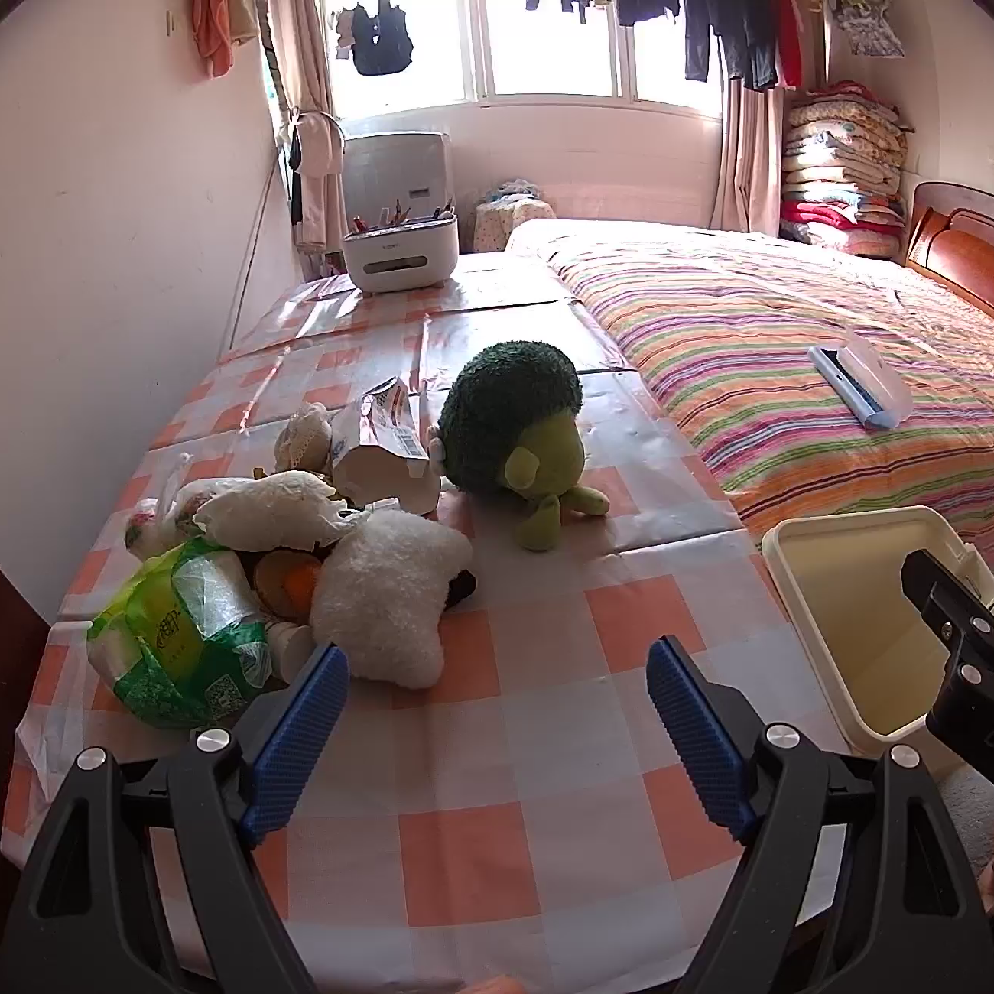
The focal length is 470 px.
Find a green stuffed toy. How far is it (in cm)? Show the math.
Pixel: (521, 436)
Opposite edges: (490, 346), (538, 551)
Apparent span = sqrt((538 - 490)**2 + (551 - 346)**2) = 211 px
Actual span ~ 13.2 cm
Distance from the camera = focal length * actual span / apparent span = 470 * 13.2 / 211 = 29.4 cm
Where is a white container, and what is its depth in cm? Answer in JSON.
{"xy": [403, 249], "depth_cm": 68.8}
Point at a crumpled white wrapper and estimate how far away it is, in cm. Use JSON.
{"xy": [269, 509], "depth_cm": 23.0}
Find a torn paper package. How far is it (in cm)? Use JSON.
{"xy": [380, 444], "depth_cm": 31.6}
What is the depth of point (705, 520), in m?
0.303
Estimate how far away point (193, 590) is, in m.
0.197
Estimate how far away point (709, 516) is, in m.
0.305
